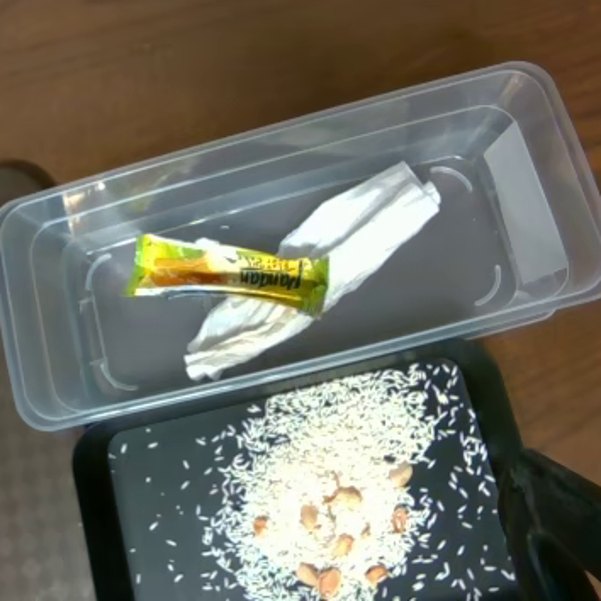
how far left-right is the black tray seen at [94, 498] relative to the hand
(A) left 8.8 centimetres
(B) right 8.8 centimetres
(A) left 8.8 centimetres
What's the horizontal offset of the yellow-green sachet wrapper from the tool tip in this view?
right 0.2 centimetres
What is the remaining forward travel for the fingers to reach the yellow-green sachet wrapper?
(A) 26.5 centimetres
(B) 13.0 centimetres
(A) 26.5 centimetres
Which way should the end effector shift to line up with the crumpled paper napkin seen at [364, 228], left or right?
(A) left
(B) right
(B) right
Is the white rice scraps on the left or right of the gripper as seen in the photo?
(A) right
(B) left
(A) right
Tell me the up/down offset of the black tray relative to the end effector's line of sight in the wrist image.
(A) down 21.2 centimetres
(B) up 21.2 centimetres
(A) down 21.2 centimetres
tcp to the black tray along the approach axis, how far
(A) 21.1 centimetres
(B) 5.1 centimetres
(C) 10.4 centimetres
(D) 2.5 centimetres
(A) 21.1 centimetres
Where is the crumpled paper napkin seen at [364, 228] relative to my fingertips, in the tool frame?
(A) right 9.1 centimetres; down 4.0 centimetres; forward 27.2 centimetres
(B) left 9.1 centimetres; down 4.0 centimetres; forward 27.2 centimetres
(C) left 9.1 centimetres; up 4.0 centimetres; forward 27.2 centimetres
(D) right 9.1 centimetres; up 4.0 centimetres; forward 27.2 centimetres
(A) right 9.1 centimetres; down 4.0 centimetres; forward 27.2 centimetres
